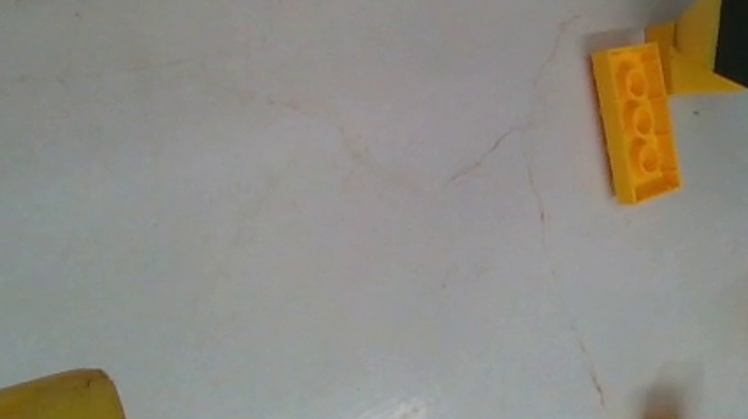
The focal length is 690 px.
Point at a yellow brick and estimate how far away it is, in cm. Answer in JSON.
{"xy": [625, 74], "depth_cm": 28.2}
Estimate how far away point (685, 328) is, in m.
0.313
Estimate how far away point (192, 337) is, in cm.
18.9
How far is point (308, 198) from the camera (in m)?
0.212
